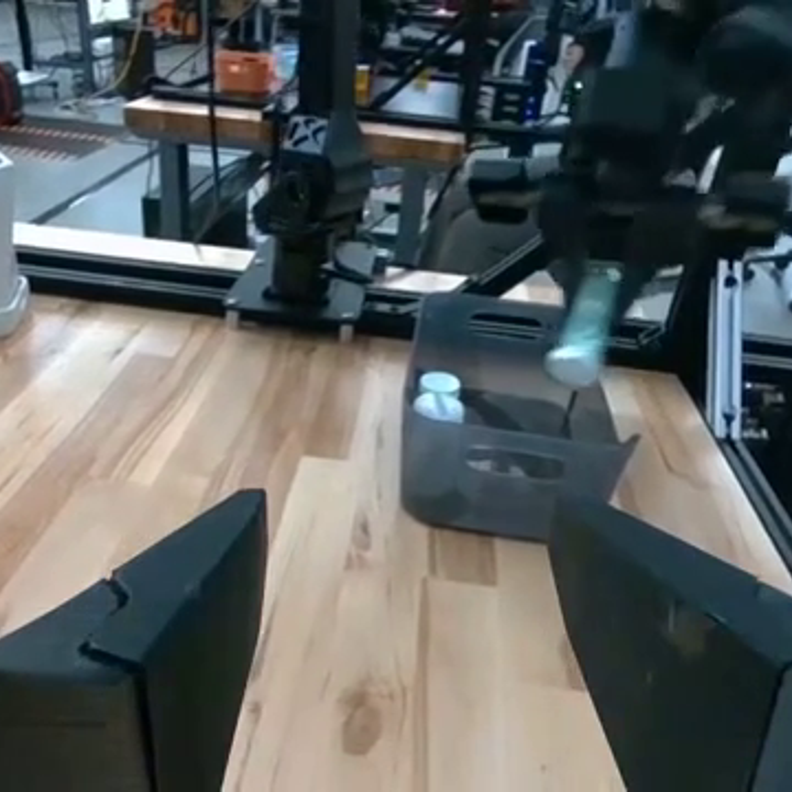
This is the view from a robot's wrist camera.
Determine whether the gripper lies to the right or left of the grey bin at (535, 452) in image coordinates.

Left

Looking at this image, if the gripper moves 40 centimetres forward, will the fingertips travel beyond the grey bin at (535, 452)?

Yes

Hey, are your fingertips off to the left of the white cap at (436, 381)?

Yes

